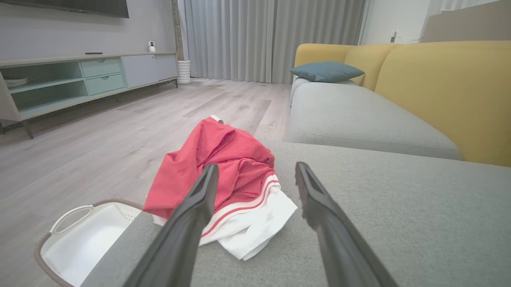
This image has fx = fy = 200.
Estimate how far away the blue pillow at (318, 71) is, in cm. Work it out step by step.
True span ≈ 63.9 cm
Edges: (291, 71), (363, 71)
Apparent span = 363 − 291 = 72 px
Depth = focal length × true span / apparent span = 200 × 63.9 / 72 = 177.5 cm
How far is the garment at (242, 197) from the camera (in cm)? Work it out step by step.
True span ≈ 17.7 cm
Edges: (164, 159), (287, 219)
Apparent span = √((287 − 164)² + (219 − 159)²) = 137 px
Depth = focal length × true span / apparent span = 200 × 17.7 / 137 = 25.8 cm
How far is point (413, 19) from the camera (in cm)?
160.7
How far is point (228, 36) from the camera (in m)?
3.522
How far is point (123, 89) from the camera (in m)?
1.997
